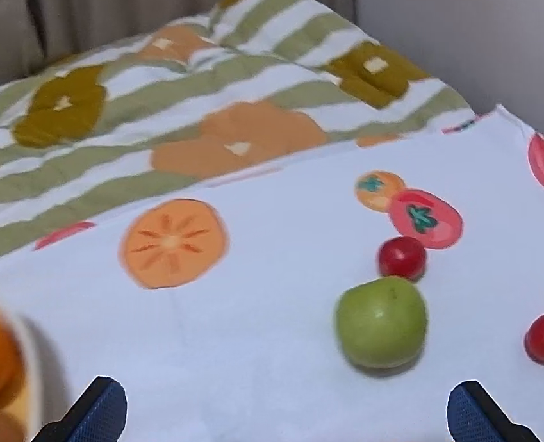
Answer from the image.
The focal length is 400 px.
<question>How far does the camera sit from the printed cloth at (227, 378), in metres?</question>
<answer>0.22m</answer>
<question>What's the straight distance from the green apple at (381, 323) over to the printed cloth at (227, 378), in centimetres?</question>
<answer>10cm</answer>
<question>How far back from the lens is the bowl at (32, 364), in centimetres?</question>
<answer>19cm</answer>
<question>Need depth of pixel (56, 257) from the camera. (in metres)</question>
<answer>0.29m</answer>
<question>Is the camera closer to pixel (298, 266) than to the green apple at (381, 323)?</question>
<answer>No</answer>
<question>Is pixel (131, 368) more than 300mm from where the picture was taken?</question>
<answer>No</answer>
